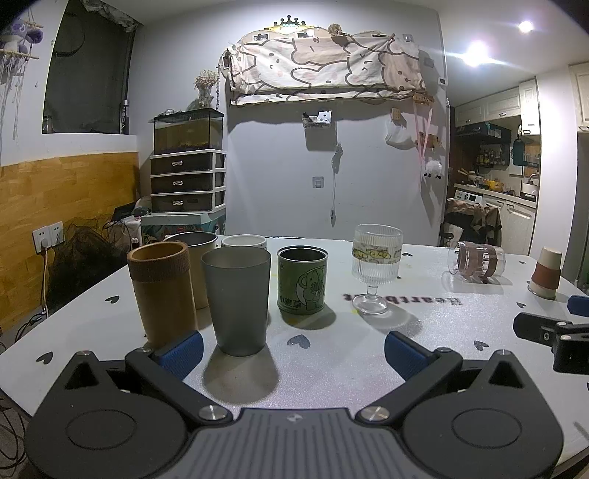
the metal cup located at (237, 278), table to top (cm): 11.1
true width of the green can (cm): 6.5
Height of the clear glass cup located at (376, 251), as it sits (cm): 11.7
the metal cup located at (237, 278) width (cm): 6.3
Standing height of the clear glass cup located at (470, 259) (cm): 6.7
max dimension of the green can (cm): 10.5
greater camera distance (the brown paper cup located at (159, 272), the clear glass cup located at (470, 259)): clear glass cup
